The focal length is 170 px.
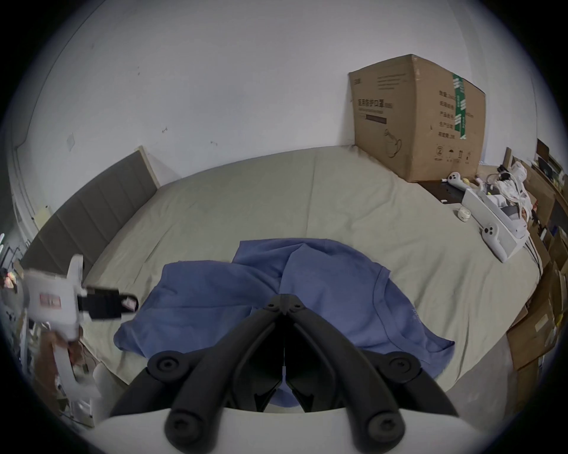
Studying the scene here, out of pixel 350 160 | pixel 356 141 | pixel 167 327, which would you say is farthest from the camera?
pixel 356 141

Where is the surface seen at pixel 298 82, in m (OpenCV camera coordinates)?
(0.088, -0.851, 0.742)

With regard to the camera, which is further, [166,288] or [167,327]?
[166,288]

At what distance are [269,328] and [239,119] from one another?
1106 millimetres

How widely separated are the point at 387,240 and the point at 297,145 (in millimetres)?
880

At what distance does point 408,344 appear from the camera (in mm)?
161

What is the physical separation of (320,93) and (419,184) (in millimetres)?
764

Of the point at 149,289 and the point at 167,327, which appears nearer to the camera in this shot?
the point at 167,327

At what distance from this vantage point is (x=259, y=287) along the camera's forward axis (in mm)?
273

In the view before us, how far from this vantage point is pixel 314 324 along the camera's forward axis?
0.070 meters

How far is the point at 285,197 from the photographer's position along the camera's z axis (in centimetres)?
53.6

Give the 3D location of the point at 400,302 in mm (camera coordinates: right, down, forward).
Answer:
(185, 119, 208)

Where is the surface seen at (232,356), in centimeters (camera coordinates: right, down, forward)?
(-2.0, 4.9, 5.1)

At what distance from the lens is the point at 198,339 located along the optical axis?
8.63 inches

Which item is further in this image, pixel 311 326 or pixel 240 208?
pixel 240 208

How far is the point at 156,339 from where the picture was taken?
0.686 feet

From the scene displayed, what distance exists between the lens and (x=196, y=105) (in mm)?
779

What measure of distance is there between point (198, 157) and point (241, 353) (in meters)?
1.226

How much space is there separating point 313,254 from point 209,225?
349mm

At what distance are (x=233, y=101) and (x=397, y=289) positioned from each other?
3.756 feet

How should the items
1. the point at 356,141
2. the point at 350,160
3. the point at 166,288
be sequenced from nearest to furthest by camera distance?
the point at 166,288 → the point at 350,160 → the point at 356,141

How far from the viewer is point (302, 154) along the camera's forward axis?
0.897m

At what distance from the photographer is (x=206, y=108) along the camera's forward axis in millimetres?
802
